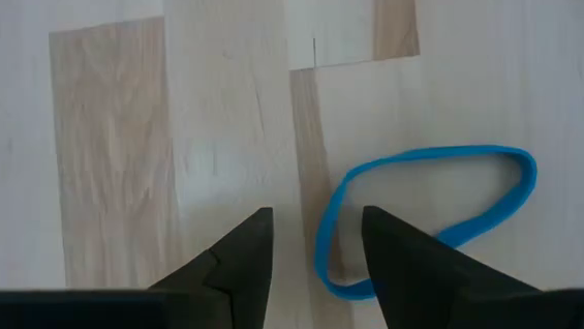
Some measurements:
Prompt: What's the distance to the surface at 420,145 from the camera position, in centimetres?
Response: about 10.9 cm

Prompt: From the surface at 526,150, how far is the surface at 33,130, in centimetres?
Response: about 17.1 cm

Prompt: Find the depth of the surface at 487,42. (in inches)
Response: about 4.2 in

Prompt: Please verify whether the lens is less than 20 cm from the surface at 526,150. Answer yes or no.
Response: yes

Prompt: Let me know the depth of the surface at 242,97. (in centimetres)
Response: about 11.4 cm

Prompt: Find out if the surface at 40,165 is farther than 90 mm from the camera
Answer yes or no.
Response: yes

